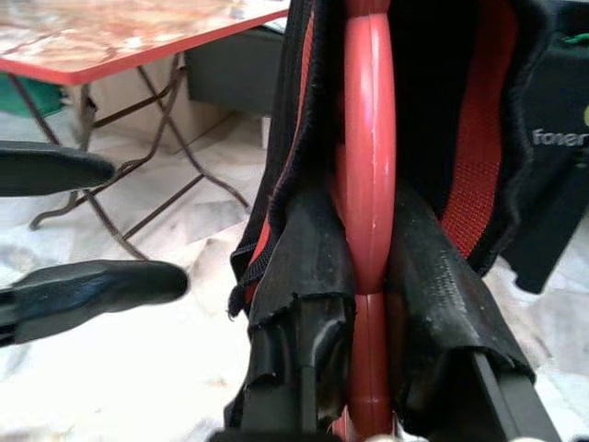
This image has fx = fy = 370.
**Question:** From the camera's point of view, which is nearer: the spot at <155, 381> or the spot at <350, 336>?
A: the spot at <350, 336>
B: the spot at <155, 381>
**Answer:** A

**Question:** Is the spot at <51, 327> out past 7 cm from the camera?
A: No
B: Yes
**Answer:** B

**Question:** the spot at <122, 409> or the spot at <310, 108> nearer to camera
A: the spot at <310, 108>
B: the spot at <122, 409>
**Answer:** A

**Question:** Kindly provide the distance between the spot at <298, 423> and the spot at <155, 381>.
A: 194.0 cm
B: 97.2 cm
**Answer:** B

